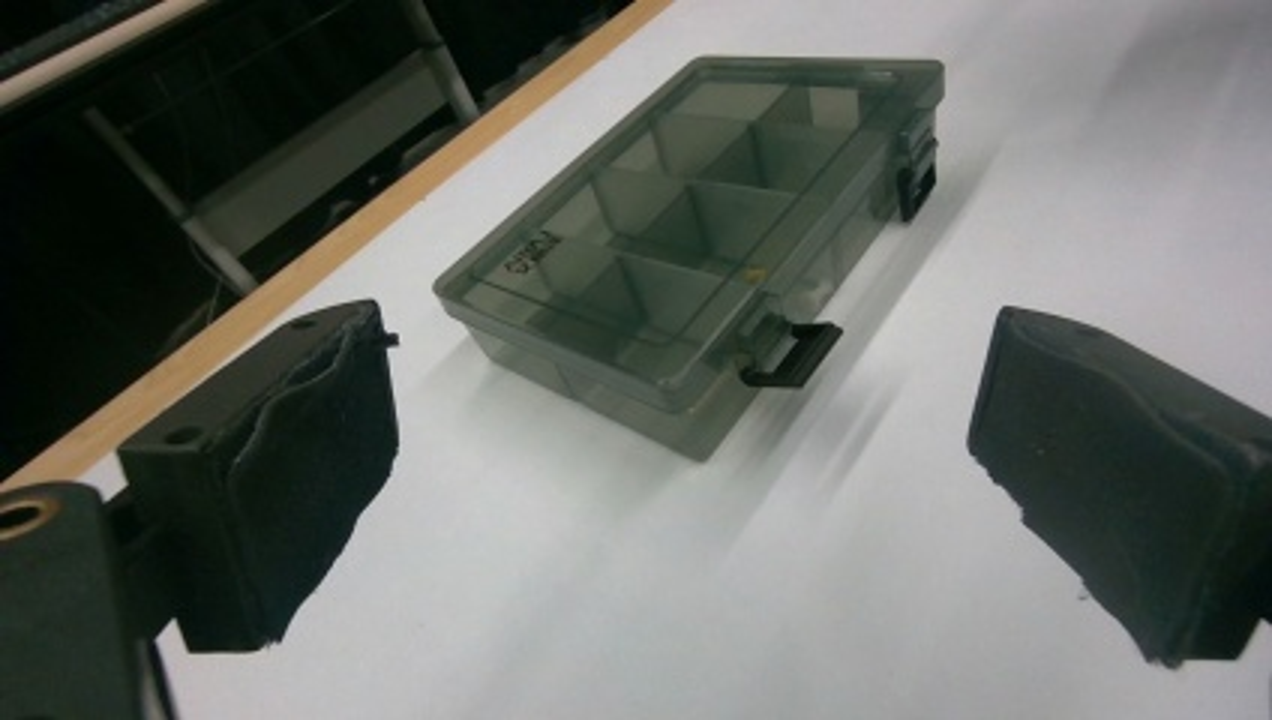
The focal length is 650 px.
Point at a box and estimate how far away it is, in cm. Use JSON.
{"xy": [643, 292], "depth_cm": 23.6}
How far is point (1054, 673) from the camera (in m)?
0.16
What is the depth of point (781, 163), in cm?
29.3
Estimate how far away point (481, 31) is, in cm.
228.3
